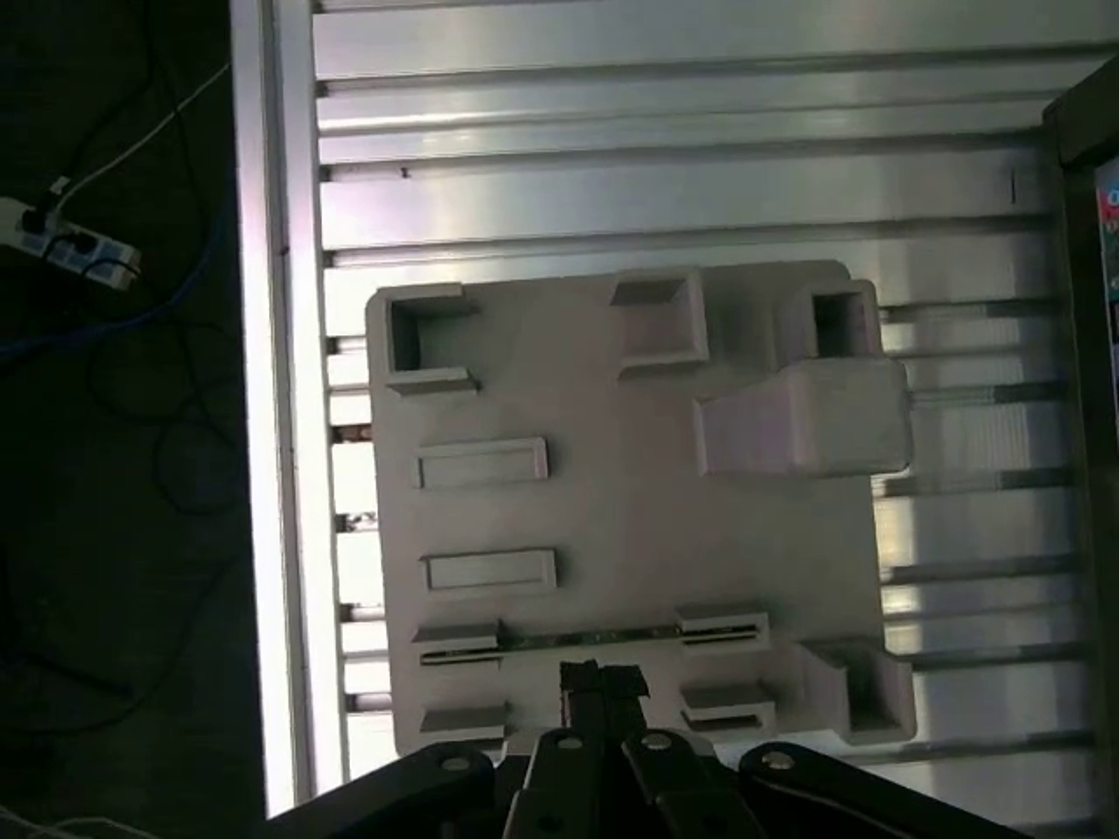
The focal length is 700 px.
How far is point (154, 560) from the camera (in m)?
1.117
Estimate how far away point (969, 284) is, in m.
0.317
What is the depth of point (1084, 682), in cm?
31.1
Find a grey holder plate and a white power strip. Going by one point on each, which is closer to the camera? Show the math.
Grey holder plate: at (647, 507), depth ≈ 30.3 cm
White power strip: at (70, 245), depth ≈ 110.8 cm
Depths: 30.3 < 110.8
Closer: grey holder plate
